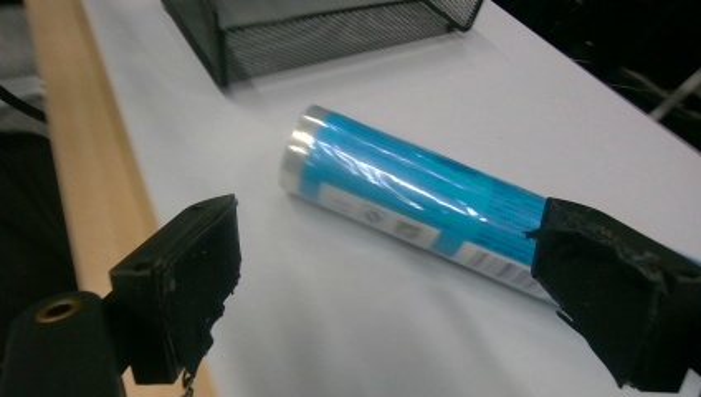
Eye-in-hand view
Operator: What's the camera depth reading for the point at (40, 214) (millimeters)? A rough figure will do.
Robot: 238 mm
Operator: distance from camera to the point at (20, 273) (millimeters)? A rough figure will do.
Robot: 214 mm
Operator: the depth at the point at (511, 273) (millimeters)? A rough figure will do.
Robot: 212 mm
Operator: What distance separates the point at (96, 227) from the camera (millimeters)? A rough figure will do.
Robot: 228 mm
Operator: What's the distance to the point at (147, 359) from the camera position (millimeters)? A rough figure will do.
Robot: 63 mm
